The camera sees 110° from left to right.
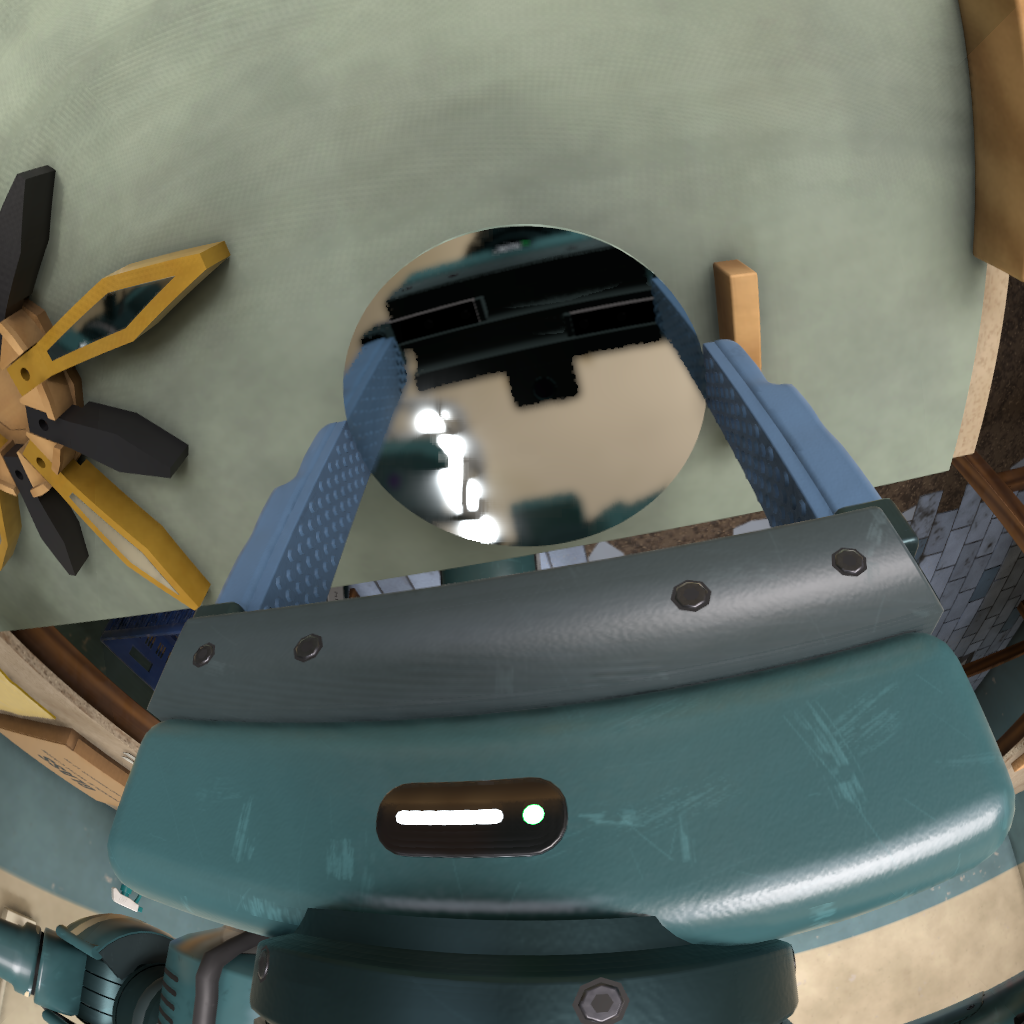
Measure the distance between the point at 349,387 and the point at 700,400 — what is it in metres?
0.099

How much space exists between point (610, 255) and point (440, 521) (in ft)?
0.323

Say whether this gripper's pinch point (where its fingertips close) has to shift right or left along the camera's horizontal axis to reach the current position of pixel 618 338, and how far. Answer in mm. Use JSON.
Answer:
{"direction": "right", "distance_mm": 24}

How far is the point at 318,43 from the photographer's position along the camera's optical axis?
0.111 m

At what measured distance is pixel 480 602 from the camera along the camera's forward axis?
6.7cm

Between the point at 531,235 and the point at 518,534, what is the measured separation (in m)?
0.096

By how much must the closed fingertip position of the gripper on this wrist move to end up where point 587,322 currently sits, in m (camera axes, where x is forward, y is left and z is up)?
(-0.021, -0.015, 0.018)

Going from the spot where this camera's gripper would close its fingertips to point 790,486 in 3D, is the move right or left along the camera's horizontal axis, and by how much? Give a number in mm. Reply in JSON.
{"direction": "right", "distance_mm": 48}

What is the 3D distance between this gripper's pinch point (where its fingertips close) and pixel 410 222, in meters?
0.074

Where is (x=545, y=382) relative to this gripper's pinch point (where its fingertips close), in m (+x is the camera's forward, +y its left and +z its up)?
(-0.009, -0.005, 0.005)

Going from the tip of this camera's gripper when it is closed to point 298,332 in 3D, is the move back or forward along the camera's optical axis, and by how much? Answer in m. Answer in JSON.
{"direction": "forward", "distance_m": 0.028}

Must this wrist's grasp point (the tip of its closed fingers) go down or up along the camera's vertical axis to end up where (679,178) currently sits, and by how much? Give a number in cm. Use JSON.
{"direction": "up", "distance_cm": 7.7}

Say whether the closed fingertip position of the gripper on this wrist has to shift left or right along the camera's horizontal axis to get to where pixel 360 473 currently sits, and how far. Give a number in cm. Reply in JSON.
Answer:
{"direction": "left", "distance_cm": 4.9}

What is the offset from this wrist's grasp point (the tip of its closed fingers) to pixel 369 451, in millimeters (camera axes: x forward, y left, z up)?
(6, 47, -12)

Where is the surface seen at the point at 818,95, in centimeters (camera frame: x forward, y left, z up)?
(11.5, -10.0, 13.6)

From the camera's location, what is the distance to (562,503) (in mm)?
168

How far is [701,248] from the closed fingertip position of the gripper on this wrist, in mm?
84

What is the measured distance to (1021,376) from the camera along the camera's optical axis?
102.8 centimetres

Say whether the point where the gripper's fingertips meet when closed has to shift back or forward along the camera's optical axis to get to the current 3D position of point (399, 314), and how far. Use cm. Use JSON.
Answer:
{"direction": "back", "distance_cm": 2.2}

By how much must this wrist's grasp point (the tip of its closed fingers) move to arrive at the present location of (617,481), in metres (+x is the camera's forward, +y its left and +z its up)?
(0.012, -0.029, -0.021)
